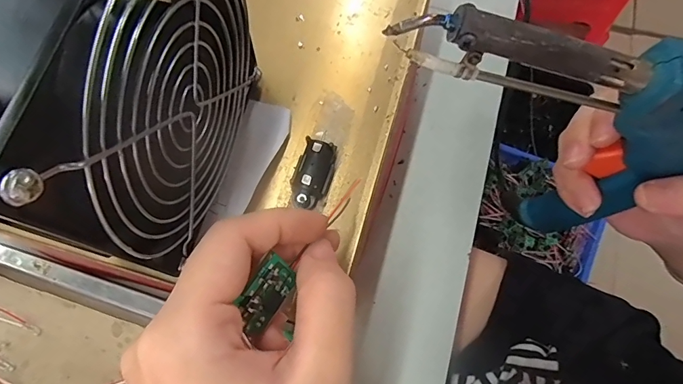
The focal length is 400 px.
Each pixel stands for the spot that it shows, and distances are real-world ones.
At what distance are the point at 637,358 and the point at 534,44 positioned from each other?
36.2 centimetres

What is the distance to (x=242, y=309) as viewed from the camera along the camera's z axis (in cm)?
13.7

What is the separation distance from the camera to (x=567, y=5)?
1.089 metres

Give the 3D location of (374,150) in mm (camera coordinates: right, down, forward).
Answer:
(17, -21, 214)

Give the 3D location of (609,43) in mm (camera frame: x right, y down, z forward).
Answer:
(783, -432, 1236)

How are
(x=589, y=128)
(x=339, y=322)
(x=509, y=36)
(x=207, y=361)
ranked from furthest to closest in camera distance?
(x=589, y=128)
(x=509, y=36)
(x=339, y=322)
(x=207, y=361)

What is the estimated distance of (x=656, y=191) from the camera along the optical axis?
20.0 centimetres

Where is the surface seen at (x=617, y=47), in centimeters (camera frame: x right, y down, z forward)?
(81.7, -42.5, 125.2)

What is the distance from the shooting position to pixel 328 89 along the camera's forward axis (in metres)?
0.225

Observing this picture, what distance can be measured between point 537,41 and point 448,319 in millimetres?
162

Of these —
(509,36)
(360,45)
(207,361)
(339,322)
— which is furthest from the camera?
(360,45)

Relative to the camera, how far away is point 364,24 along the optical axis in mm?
238

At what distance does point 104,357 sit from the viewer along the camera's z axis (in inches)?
9.05

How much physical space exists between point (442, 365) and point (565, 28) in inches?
47.30

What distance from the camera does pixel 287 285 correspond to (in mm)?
151

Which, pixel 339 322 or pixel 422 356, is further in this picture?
pixel 422 356

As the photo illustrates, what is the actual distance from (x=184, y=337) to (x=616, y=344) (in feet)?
1.382

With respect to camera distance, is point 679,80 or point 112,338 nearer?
point 679,80

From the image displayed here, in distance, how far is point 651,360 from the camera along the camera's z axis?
372 mm

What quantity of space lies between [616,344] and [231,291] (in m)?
0.408

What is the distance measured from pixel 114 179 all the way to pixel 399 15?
182 millimetres

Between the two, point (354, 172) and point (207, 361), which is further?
point (354, 172)

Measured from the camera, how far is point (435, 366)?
23.9 cm
